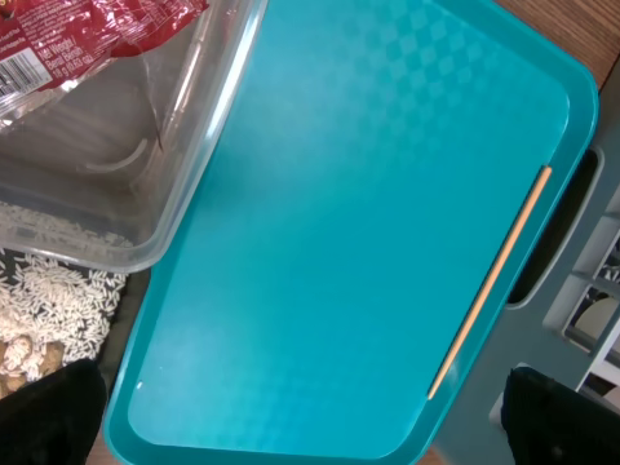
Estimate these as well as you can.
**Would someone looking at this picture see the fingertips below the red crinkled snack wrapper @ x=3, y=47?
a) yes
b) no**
a) yes

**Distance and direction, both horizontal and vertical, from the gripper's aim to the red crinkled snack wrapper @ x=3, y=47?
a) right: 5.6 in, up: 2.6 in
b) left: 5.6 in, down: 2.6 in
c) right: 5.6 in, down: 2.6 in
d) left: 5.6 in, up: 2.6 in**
d) left: 5.6 in, up: 2.6 in

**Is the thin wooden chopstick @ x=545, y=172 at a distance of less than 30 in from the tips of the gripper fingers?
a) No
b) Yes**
b) Yes

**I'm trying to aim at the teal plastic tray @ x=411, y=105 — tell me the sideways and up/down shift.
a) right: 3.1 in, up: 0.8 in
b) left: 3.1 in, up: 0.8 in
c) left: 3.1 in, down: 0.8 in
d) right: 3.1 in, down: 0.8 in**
a) right: 3.1 in, up: 0.8 in

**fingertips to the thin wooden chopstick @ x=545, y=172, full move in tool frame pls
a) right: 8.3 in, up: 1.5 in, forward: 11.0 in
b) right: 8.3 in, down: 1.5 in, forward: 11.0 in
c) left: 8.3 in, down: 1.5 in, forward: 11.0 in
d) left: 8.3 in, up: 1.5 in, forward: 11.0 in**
b) right: 8.3 in, down: 1.5 in, forward: 11.0 in

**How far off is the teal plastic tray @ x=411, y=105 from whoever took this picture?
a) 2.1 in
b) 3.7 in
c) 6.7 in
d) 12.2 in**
d) 12.2 in

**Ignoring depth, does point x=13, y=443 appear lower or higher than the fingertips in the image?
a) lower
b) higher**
a) lower

